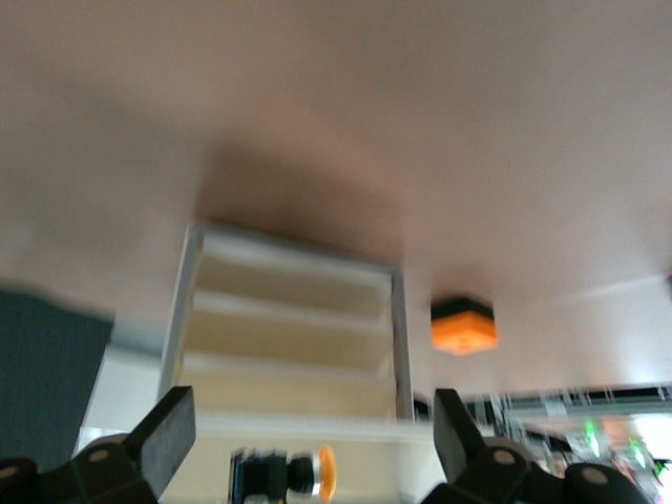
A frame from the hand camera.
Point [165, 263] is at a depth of 57 centimetres.
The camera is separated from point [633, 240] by 47 centimetres.
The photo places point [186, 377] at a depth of 42 centimetres.
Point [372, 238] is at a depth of 49 centimetres.
